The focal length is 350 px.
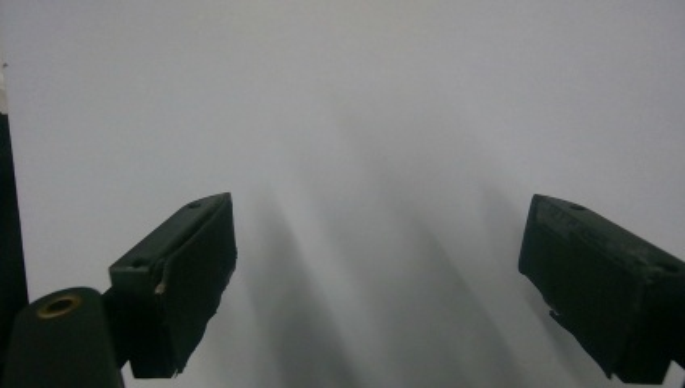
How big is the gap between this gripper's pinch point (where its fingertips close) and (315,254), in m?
0.030

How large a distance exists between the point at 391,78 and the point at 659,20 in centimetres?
14.3

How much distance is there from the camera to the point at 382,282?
0.124 metres

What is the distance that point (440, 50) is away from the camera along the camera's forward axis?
172mm

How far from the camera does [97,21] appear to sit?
0.621 feet

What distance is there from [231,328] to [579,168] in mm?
147

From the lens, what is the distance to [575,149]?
145mm

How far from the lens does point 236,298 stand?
123 millimetres

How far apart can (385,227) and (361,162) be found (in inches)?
1.17

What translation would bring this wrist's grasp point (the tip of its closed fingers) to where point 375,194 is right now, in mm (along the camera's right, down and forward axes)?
(4, -6, 26)

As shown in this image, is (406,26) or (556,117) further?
(406,26)

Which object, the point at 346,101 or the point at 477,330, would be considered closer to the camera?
the point at 477,330

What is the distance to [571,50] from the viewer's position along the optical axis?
0.170 metres

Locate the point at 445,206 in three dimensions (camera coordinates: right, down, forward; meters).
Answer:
(0.040, 0.005, 0.136)

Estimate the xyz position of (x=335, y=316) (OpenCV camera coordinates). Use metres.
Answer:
(-0.002, 0.042, 0.120)

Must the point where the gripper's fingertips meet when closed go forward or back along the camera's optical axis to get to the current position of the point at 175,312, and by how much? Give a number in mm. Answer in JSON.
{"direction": "back", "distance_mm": 48}

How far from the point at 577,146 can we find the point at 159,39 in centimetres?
20.6

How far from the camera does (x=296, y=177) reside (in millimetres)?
143

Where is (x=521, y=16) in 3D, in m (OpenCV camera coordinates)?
(0.093, -0.091, 0.181)

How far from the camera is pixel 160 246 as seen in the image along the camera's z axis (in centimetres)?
6.6

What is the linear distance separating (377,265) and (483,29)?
0.440ft

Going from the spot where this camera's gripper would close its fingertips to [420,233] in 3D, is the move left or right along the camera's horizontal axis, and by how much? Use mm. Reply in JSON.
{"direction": "right", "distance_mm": 21}

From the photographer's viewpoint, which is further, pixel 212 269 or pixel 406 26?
pixel 406 26

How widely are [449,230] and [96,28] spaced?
208mm

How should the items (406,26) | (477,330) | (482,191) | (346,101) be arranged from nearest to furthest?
(477,330), (482,191), (346,101), (406,26)

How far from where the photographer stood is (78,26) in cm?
18.8

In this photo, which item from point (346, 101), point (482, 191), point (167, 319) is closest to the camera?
point (167, 319)
